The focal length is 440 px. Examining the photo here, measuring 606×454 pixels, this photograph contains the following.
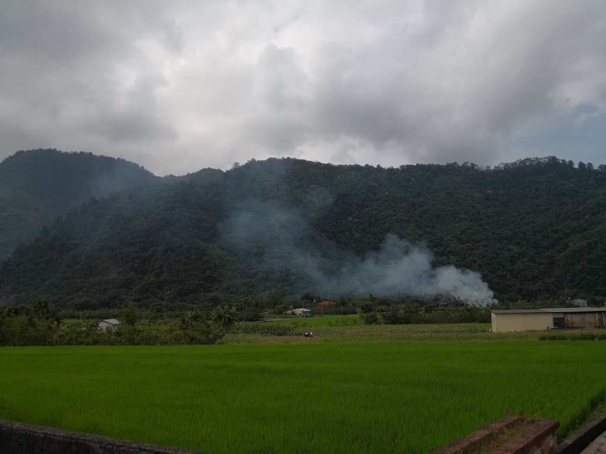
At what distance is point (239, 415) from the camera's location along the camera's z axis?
7094 mm

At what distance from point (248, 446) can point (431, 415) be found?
3107mm

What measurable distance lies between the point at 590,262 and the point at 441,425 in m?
79.6

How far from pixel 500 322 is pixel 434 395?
3084 cm

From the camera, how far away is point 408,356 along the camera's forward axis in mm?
17625

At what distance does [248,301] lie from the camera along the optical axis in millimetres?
74312

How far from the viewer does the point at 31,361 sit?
1777 centimetres

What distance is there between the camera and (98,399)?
8664 mm

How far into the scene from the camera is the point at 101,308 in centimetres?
7781

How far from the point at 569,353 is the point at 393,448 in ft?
50.1

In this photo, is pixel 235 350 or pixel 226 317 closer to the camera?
pixel 235 350

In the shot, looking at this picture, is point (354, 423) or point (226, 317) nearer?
point (354, 423)

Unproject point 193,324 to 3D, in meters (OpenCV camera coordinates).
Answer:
(-9.81, 8.75, 39.19)

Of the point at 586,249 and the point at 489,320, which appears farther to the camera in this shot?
the point at 586,249

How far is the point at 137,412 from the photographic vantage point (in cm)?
741

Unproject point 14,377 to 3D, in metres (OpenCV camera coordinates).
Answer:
(-8.21, 4.29, 12.41)

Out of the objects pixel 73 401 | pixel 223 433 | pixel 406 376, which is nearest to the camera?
pixel 223 433

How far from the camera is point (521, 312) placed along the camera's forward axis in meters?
35.5

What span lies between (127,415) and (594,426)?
740 cm

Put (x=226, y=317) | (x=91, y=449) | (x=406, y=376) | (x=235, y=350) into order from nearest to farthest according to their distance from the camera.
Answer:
(x=91, y=449) → (x=406, y=376) → (x=235, y=350) → (x=226, y=317)

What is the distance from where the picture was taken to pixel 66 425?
670 centimetres

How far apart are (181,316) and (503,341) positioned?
49.5 meters

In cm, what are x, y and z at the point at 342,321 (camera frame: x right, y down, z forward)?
(516, 1226, 5628)
